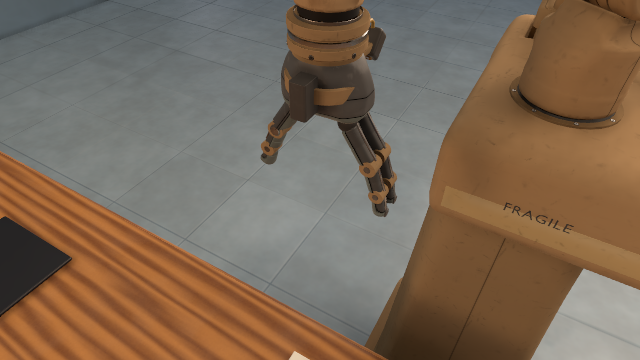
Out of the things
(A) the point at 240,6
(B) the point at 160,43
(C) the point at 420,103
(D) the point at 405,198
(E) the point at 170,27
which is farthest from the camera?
(A) the point at 240,6

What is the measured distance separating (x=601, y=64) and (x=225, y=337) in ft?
1.660

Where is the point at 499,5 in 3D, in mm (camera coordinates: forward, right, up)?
(3583, 1525, 1483)

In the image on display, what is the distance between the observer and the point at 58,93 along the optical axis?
7.924 ft

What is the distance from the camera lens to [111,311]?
1.785 feet

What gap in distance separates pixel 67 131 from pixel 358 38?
7.466 ft

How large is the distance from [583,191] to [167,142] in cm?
197.0

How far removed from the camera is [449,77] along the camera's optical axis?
2631 millimetres

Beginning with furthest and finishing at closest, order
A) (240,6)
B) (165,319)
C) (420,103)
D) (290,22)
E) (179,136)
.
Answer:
(240,6), (420,103), (179,136), (165,319), (290,22)

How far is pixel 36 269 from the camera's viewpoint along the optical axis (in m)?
0.583

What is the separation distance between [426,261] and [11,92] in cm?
269.7

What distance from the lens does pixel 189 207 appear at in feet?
5.782

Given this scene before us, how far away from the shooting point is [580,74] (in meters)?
0.416

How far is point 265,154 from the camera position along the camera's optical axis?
1.371 ft

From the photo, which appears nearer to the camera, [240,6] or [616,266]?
[616,266]

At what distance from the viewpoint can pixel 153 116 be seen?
2258 mm

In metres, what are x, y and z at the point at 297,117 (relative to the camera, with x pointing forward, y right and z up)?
(0.311, -0.017, 0.046)

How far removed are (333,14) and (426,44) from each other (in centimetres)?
293.3

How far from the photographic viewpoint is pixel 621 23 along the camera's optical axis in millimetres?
391

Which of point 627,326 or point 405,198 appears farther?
point 405,198

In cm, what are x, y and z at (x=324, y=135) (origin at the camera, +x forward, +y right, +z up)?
(215.6, 2.3, 22.7)

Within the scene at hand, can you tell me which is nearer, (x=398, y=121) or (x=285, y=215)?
(x=285, y=215)

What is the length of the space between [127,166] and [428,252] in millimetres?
1700
